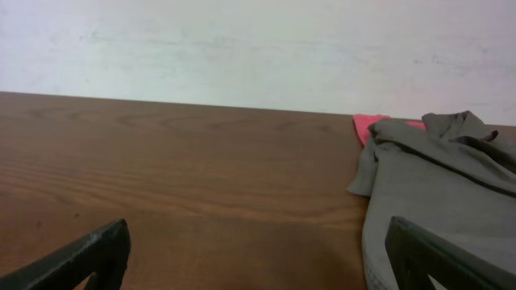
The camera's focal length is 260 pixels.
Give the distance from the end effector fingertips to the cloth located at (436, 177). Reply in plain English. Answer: The gap between the jaw tips and the cloth located at (436, 177) is about 33.1 cm.
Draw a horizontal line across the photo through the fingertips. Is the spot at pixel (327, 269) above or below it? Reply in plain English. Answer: The spot at pixel (327, 269) appears below the fingertips in the photo.
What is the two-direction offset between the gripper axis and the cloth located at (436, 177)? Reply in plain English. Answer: In the end effector's frame, pointing the fingers straight at the cloth located at (436, 177) calls for a shift of 23.0 cm to the right and 10.6 cm down.
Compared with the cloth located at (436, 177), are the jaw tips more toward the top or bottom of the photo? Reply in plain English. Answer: The jaw tips are closer to the bottom edge than the cloth located at (436, 177).
